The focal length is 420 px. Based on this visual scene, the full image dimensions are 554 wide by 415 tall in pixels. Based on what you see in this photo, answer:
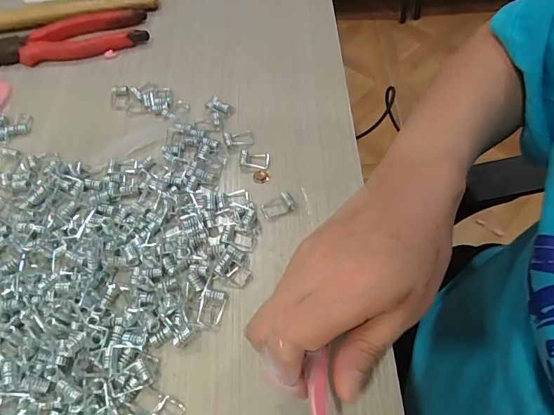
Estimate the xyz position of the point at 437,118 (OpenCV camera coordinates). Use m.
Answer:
(0.106, -0.059, 0.275)

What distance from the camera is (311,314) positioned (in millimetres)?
187

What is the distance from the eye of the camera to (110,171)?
31.0 centimetres

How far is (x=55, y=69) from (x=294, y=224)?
275 millimetres

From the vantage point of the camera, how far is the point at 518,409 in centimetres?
26.2

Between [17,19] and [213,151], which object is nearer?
[213,151]

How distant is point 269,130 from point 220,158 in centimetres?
4.7

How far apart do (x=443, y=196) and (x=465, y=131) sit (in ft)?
0.185

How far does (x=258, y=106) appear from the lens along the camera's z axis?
0.350 meters

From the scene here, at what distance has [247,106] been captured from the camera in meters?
0.347

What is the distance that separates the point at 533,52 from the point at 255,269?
0.237 meters

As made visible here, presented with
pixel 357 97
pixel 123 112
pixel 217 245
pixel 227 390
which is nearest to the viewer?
pixel 227 390

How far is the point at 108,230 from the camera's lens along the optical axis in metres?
0.281

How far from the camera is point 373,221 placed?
21.5 cm

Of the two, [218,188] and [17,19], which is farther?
[17,19]

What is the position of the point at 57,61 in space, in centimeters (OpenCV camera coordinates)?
(-20.4, -13.6, 38.8)

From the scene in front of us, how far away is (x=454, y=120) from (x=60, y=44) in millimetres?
343

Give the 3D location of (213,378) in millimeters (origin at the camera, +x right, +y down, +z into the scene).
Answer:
(-36, 97, 236)

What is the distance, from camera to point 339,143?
12.53 inches

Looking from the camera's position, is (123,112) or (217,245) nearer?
(217,245)

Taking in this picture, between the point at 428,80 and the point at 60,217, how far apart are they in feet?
4.371

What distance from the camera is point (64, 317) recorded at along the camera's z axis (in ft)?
0.819

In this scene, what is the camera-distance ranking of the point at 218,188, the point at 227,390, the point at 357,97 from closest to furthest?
the point at 227,390, the point at 218,188, the point at 357,97
